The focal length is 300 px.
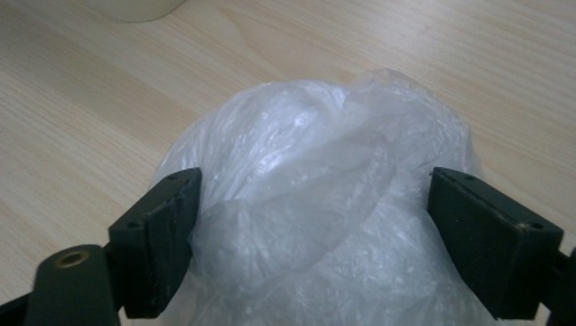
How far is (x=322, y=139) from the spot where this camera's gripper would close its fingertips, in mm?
18

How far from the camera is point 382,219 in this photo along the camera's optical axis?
94mm

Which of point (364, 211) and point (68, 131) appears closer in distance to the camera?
point (364, 211)

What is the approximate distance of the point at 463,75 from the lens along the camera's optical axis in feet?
0.561

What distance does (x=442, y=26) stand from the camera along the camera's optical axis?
0.187m

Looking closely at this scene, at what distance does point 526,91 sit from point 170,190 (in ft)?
0.646

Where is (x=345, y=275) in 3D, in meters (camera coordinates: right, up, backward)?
(0.017, -0.032, -0.085)

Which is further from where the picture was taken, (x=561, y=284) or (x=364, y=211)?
(x=364, y=211)

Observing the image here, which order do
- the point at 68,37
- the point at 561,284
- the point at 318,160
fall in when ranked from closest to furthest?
the point at 561,284
the point at 318,160
the point at 68,37

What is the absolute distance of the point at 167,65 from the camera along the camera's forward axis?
0.535 ft

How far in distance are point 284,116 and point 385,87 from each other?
57mm

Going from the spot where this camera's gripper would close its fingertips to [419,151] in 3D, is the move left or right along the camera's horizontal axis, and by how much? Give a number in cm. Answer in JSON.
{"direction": "right", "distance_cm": 4.3}

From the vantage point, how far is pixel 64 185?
13.2 cm

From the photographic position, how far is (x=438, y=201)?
0.300ft

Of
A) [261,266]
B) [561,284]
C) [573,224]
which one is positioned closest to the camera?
[561,284]

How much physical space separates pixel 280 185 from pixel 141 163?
0.248 ft

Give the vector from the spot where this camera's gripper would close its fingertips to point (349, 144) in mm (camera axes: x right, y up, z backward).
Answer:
(15, 14, -2)

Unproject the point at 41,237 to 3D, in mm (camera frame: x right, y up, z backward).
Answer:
(-103, -31, -122)

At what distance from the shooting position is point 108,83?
0.156 meters

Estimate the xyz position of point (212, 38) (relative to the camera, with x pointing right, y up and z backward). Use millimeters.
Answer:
(-44, 73, -173)

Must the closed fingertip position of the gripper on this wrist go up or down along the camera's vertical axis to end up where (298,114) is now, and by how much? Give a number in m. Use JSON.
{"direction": "up", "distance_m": 0.027}

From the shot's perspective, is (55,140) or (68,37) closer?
(55,140)

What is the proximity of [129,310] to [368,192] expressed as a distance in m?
0.074

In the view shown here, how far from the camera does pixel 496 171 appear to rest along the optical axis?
0.479 ft

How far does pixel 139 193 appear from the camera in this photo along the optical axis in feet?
0.434

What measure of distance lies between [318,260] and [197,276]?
0.120ft
